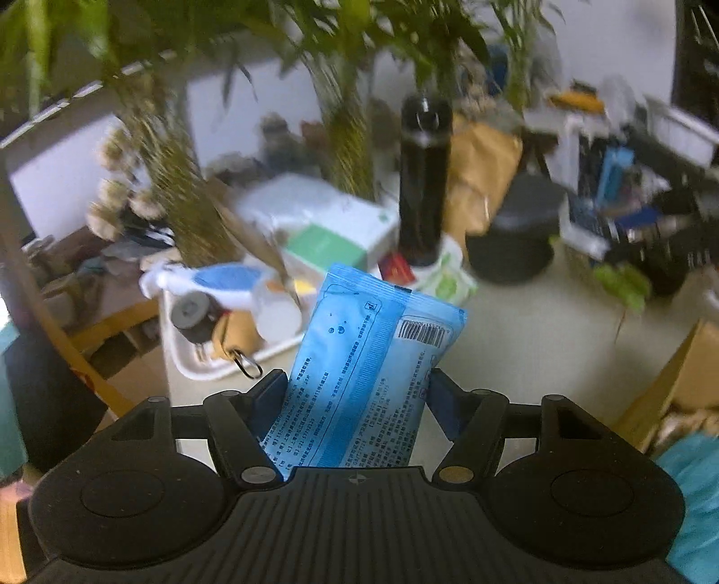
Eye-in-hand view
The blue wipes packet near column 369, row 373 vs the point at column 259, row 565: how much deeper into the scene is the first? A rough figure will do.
88mm
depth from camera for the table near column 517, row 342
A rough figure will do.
378mm
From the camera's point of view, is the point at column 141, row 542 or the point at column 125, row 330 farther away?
the point at column 125, row 330
